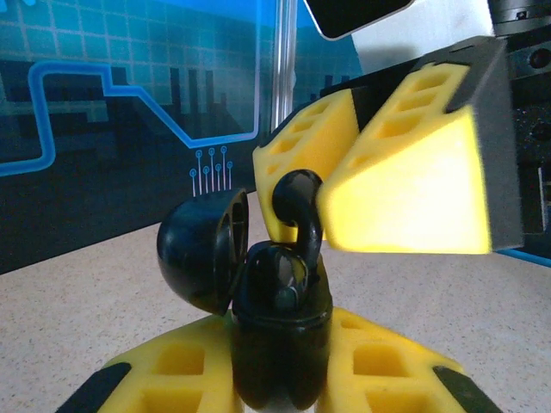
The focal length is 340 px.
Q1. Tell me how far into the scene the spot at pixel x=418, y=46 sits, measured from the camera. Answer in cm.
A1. 13.5 centimetres.

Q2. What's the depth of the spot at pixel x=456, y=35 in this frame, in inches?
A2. 5.0 inches.

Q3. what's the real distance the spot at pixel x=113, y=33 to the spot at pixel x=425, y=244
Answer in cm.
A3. 61.3 centimetres.

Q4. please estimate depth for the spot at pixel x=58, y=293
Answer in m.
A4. 0.444 metres.

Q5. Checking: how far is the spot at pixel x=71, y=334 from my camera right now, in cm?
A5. 37.6 centimetres.

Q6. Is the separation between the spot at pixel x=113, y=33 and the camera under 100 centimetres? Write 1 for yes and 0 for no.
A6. 1

